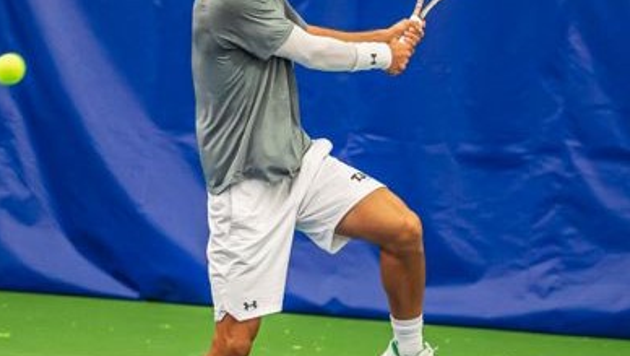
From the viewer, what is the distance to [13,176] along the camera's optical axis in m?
22.8

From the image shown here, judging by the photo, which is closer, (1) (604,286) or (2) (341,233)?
(2) (341,233)

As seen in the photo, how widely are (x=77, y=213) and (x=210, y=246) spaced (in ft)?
30.8

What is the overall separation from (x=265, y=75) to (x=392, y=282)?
0.82 m

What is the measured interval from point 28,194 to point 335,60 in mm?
9981

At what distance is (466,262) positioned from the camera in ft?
69.0

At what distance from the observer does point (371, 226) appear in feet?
43.3

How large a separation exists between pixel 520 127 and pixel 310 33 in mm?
7639

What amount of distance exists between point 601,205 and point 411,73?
4.23 ft

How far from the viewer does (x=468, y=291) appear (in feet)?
68.9

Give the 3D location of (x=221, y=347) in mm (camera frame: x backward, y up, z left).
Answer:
(-12911, -526, 291)

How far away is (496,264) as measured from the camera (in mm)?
20923

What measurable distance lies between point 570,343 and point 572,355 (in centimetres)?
61

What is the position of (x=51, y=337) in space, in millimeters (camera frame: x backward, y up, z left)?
(-20101, -772, 1281)

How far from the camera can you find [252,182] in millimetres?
13109

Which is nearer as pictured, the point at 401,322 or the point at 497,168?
the point at 401,322

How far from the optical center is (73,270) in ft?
73.9

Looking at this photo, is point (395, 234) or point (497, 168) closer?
point (395, 234)

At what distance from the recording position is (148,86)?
22.2m

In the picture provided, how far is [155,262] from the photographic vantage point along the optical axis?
2226cm

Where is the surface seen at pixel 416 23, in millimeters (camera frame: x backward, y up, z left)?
(-13191, 491, -323)
